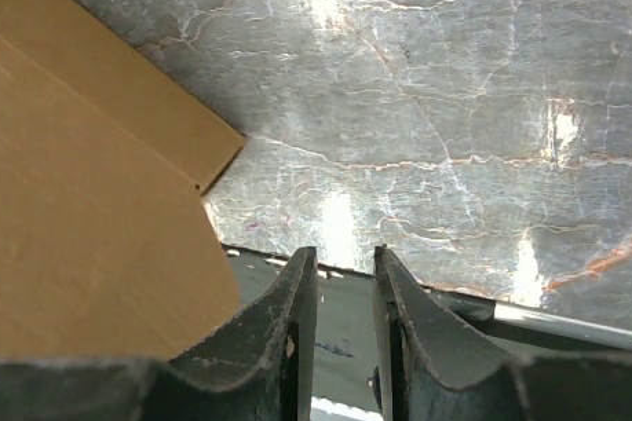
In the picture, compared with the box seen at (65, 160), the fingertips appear lower.
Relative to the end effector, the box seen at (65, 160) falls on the left.
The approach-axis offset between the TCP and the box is 4.3cm.
